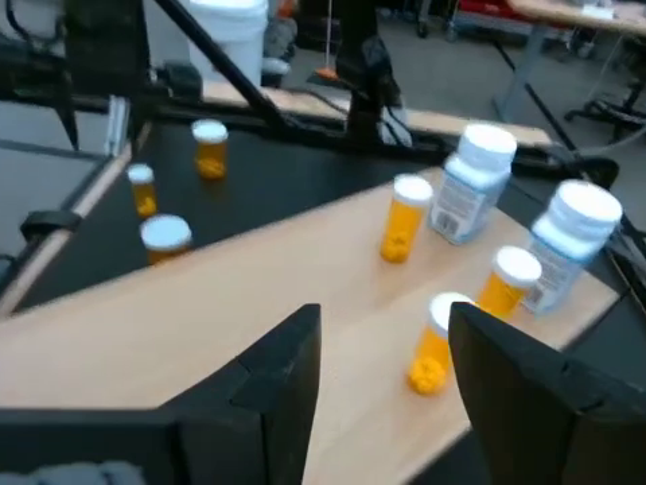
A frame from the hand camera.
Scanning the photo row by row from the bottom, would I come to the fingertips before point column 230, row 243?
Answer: Yes.
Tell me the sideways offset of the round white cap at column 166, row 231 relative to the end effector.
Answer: Left 18.7 centimeters.
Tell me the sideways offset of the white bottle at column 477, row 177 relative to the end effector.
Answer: Right 8.6 centimeters.
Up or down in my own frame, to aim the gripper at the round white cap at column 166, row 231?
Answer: Down.
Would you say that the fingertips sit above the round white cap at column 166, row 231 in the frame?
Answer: No.
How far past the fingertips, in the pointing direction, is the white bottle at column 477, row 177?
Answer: 21.5 centimeters.
